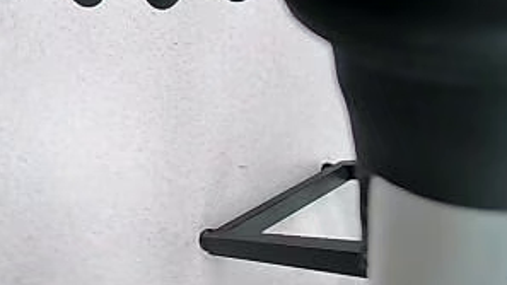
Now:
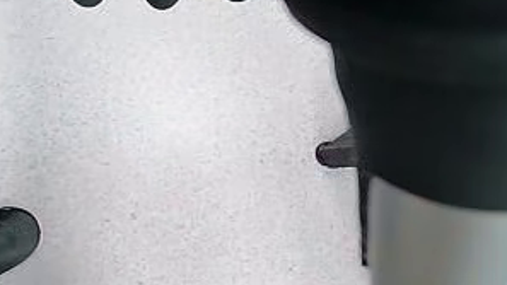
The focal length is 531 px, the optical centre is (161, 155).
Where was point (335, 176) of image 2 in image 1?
[214, 263]
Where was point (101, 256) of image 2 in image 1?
out of view
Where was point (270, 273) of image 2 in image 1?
out of view
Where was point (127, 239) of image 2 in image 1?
out of view
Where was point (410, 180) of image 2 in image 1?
on the gripper
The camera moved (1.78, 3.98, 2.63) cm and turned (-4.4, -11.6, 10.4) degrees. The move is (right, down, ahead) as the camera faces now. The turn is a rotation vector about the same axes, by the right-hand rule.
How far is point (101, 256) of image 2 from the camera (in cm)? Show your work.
Match in image 1: out of view, so can't triangulate
Estimated depth ≈ 58.9 cm
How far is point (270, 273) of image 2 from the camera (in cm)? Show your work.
Match in image 1: out of view, so can't triangulate
Estimated depth ≈ 64.7 cm
